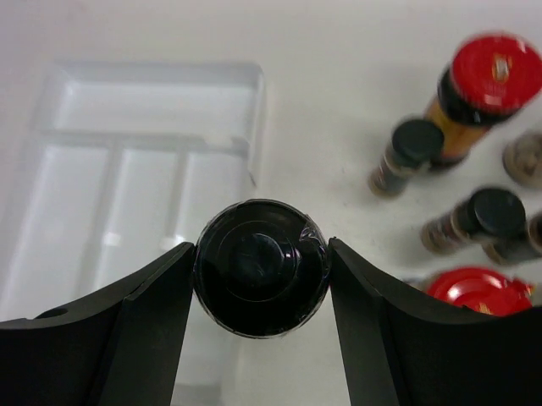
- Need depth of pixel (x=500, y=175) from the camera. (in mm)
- approximately 357 mm
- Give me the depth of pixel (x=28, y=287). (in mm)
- approximately 358 mm
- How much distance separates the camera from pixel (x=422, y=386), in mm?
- approximately 62 mm
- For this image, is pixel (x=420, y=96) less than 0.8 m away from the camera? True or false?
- true
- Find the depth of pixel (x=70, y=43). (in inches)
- approximately 18.0 in
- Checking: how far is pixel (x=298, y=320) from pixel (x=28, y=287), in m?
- approximately 0.362 m
